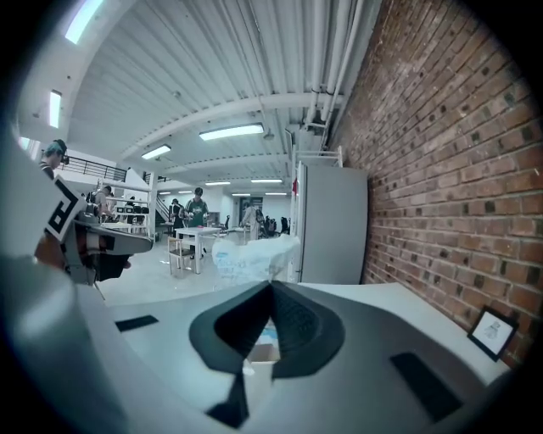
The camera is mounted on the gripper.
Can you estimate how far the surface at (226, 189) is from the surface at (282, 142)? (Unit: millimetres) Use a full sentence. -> Between the surface at (282, 142) and the surface at (226, 189), the distance is 2421 mm.
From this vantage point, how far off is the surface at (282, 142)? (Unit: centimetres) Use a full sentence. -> Seen from the camera, the surface at (282, 142) lies at a depth of 280.2 cm.
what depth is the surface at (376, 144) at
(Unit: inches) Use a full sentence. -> Along the camera's viewing axis, the surface at (376, 144) is 29.8 in out.
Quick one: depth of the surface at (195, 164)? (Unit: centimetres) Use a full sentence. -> The surface at (195, 164) has a depth from the camera of 365.1 cm.
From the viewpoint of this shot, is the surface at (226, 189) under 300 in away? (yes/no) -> yes
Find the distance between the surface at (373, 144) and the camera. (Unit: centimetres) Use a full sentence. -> The surface at (373, 144) sits 79.3 cm from the camera.
